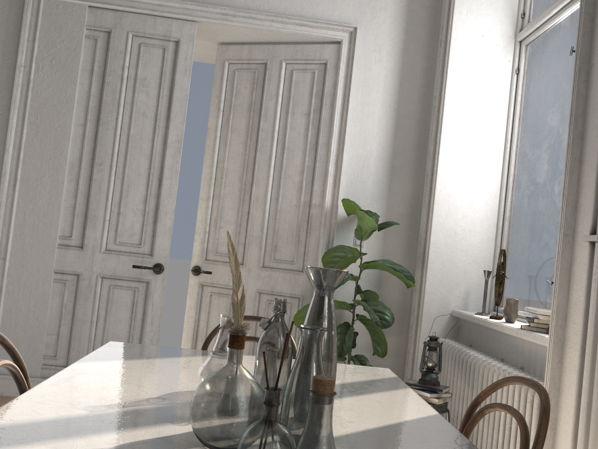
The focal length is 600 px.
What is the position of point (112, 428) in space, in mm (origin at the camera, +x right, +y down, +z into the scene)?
(-395, 432, 1271)

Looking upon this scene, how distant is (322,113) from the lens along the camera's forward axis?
449 cm

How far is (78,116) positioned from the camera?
4.37m

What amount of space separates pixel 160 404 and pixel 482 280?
3063 millimetres

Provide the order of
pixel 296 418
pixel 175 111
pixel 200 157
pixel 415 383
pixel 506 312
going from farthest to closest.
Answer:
pixel 200 157 → pixel 175 111 → pixel 506 312 → pixel 415 383 → pixel 296 418

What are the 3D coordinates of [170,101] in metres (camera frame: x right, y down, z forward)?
(-0.94, -0.90, 4.42)

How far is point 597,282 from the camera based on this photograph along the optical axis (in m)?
1.94

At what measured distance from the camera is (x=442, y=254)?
4092mm

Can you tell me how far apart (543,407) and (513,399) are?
4.50ft

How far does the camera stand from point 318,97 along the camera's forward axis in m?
4.54

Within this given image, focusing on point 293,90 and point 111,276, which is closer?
point 111,276

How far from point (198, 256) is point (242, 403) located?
363 cm

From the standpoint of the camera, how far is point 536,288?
3.54 m

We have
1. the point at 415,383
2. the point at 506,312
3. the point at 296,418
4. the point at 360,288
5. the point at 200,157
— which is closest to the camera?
the point at 296,418

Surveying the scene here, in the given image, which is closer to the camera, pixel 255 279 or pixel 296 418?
pixel 296 418

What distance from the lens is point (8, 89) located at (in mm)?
4308

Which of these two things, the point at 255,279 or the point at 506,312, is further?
the point at 255,279

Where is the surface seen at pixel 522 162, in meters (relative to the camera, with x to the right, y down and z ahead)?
(1.48, -0.41, 3.95)

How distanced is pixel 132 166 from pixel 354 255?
5.68 ft

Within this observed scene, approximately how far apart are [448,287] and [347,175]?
110 centimetres

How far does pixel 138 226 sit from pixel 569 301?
308 centimetres

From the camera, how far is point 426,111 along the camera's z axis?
14.8 feet

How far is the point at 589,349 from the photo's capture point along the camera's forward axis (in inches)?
79.3
